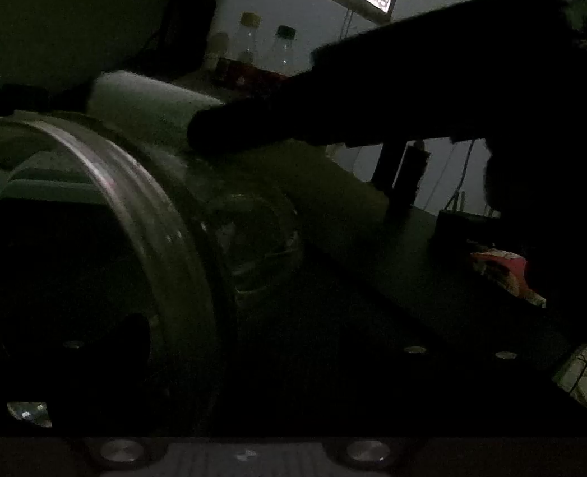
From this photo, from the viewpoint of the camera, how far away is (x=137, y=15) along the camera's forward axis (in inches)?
20.56

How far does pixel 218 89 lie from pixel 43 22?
0.979 feet

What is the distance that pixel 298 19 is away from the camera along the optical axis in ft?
2.276

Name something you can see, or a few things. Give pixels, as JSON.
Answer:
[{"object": "jar", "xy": [70, 245]}]

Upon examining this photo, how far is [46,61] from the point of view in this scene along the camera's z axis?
469 millimetres

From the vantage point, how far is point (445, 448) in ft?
0.192

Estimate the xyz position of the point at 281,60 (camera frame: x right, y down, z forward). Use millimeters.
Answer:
(-17, -314, 693)

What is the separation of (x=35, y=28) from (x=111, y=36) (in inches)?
4.60

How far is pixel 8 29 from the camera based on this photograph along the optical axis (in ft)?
1.362

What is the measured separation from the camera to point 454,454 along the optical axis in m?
0.057

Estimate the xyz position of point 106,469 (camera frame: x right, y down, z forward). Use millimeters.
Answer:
(-26, 35, 50)

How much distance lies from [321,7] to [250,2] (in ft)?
0.518

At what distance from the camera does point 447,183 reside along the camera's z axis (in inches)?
44.28

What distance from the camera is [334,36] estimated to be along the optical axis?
2.477ft

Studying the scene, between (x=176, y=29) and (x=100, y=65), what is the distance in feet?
0.432
